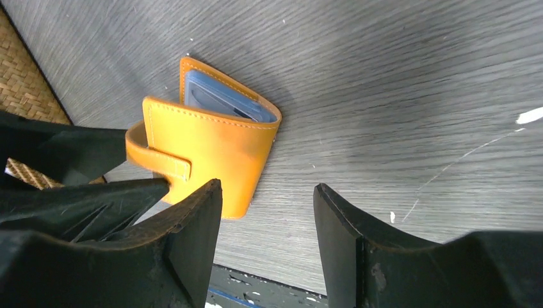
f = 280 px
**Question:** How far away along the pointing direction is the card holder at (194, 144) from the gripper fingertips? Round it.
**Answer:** About 1 inch.

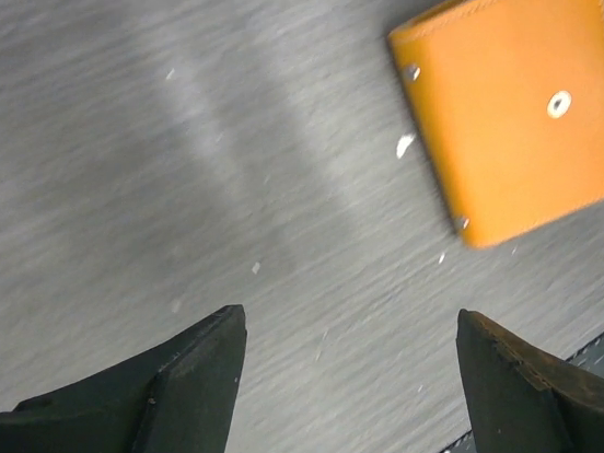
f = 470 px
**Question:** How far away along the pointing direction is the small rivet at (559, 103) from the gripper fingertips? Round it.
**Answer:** About 4 inches.

